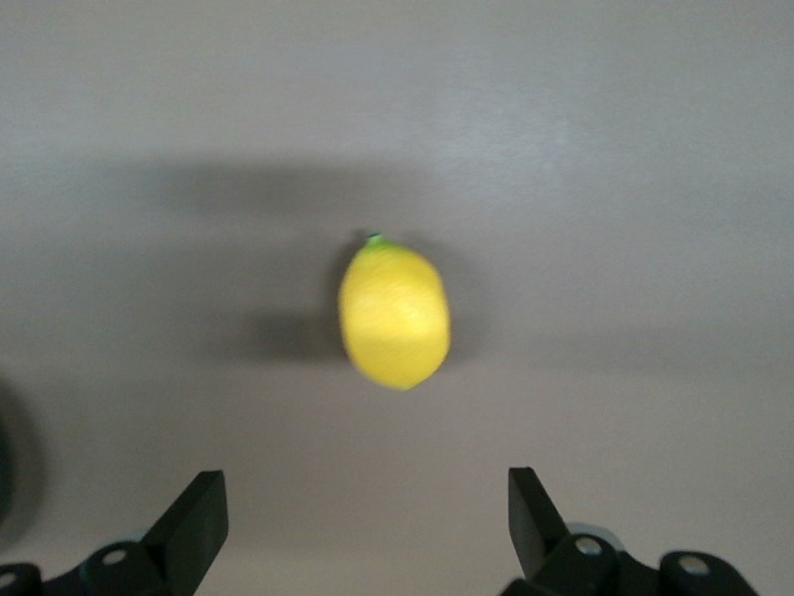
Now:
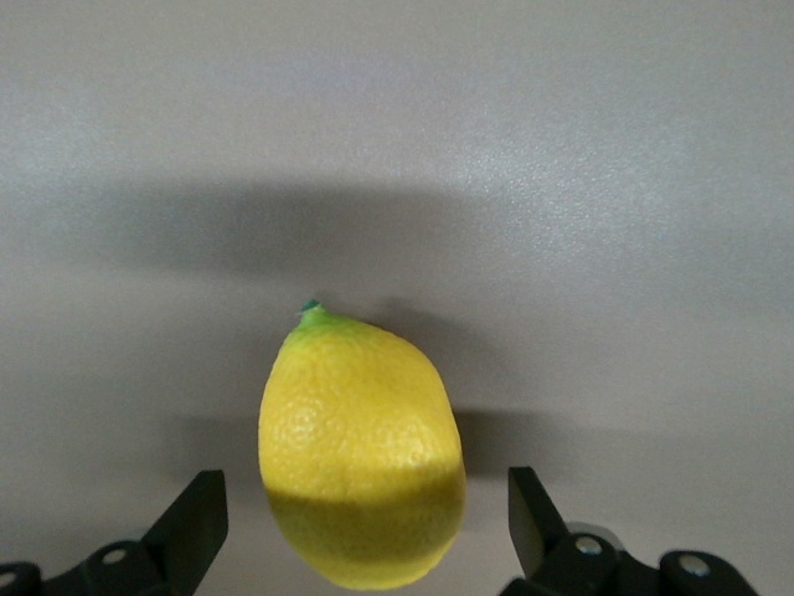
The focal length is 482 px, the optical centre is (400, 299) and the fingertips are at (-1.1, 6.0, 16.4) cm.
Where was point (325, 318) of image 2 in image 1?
[384, 242]
